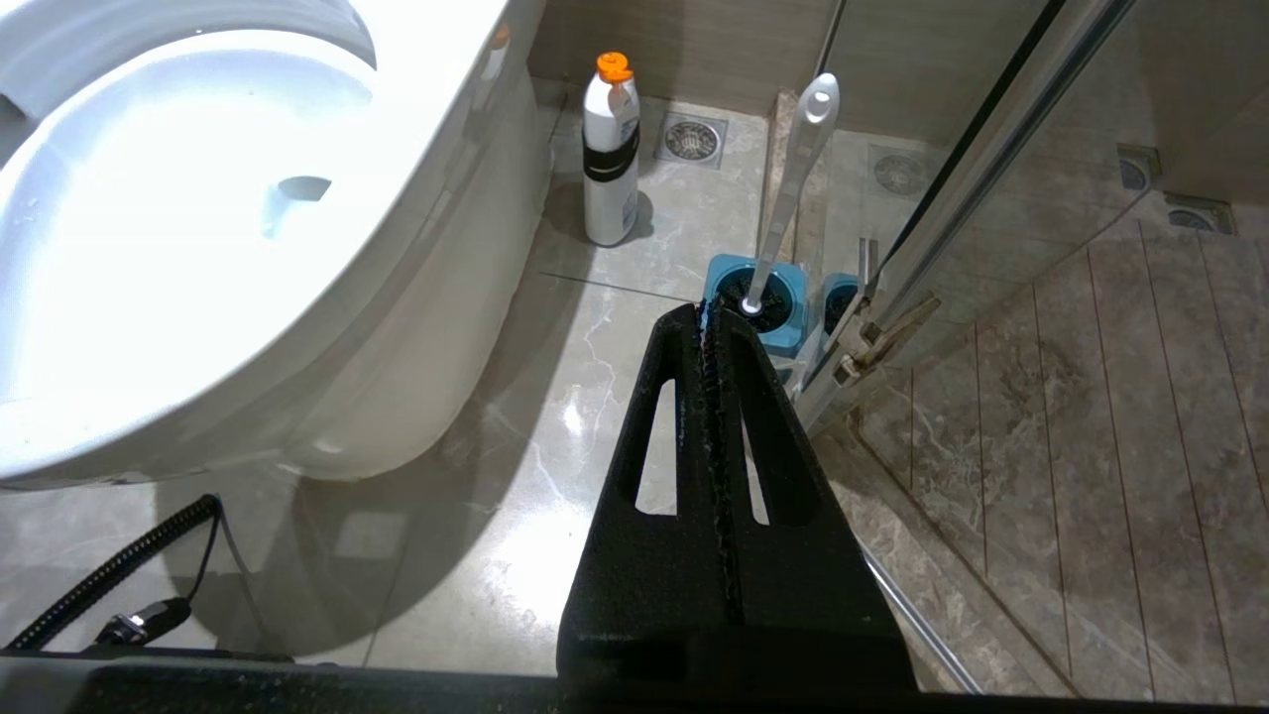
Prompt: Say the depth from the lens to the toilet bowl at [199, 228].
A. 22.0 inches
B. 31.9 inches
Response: A.

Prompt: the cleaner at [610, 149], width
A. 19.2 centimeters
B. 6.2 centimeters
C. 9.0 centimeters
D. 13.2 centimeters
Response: B.

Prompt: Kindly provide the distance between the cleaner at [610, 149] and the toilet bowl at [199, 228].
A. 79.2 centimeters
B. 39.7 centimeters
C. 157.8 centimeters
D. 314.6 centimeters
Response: B.

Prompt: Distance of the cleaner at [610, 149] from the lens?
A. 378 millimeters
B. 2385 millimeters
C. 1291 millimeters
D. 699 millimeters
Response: D.

